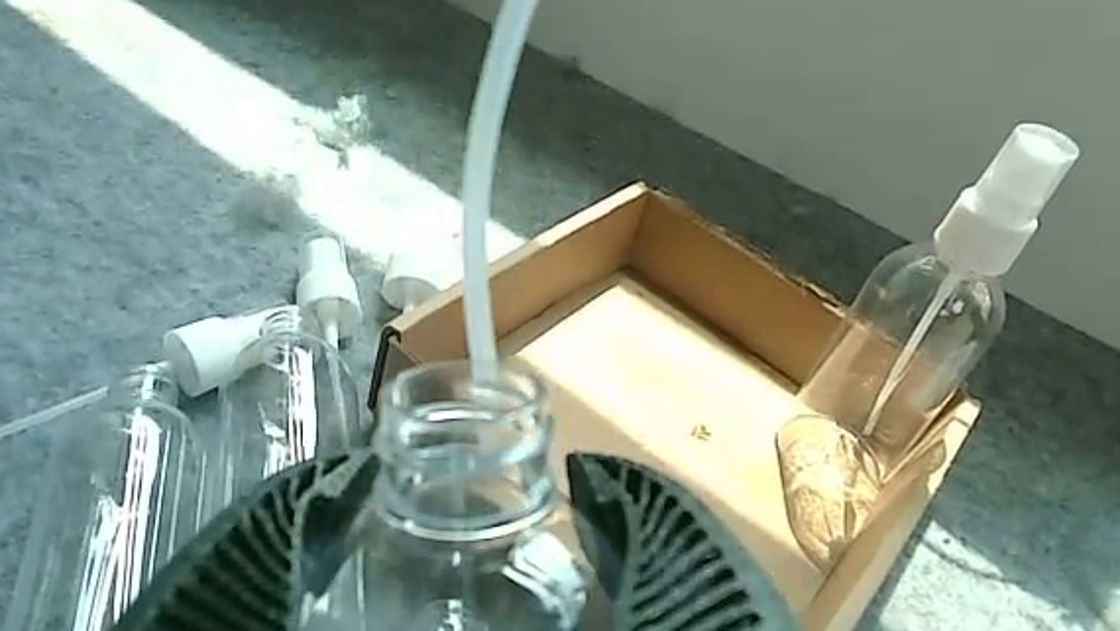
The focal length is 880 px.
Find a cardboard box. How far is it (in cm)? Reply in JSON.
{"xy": [672, 343], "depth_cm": 35.9}
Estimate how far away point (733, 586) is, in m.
0.09
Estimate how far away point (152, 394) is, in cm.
28.8
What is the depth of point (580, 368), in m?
0.34
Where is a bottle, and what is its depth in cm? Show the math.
Pixel: (926, 317)
Edge pixels: (799, 542), (1049, 128)
Apparent span = sqrt((1049 - 799)**2 + (542 - 128)**2) = 484 px
Actual span ~ 15.0 cm
Depth = focal length * actual span / apparent span = 880 * 15.0 / 484 = 27.3 cm
